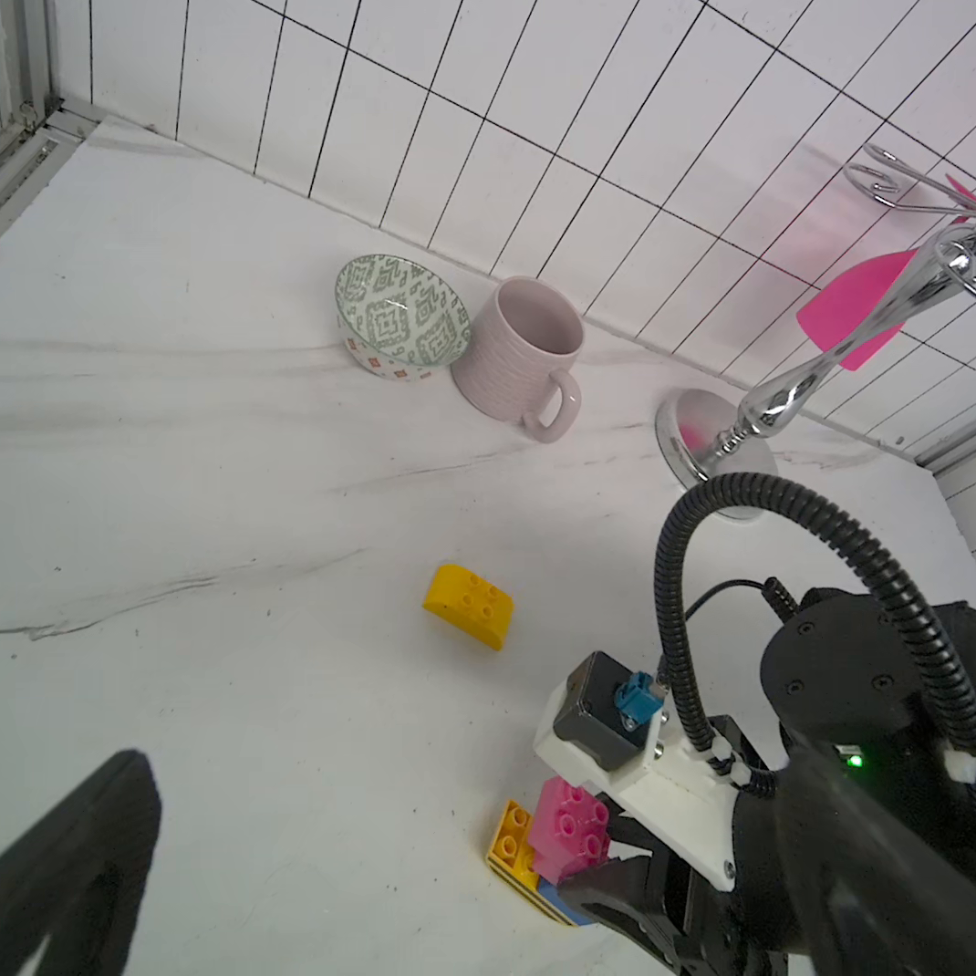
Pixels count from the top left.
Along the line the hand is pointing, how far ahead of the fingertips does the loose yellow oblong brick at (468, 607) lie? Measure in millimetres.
265

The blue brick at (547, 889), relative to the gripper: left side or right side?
right

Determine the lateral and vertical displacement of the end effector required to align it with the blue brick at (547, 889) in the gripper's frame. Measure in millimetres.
50 to the right, 272 down

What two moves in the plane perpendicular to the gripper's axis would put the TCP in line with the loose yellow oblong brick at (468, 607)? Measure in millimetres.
10 to the right, 203 down

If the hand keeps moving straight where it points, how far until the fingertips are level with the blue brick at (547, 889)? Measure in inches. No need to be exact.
5

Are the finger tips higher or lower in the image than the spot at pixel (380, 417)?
lower

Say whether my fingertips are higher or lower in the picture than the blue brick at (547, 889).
higher

